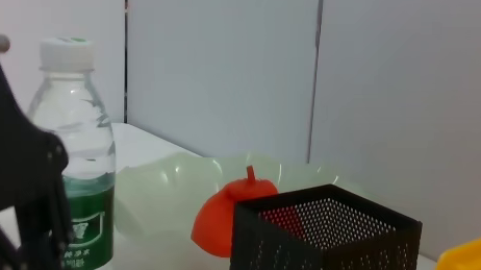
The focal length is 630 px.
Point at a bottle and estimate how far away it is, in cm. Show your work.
Position in the image: (77, 186)
Edge pixels: (49, 40), (105, 264)
Apparent size = √((105 - 49)² + (264 - 40)²) = 231 px
True size ≈ 15.3 cm
Distance from the camera = focal length × true size / apparent size = 630 × 15.3 / 231 = 41.7 cm
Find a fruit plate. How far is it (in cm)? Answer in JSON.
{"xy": [163, 186], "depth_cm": 56.6}
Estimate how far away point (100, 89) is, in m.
0.91
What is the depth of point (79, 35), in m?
0.88
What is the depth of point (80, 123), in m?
0.40
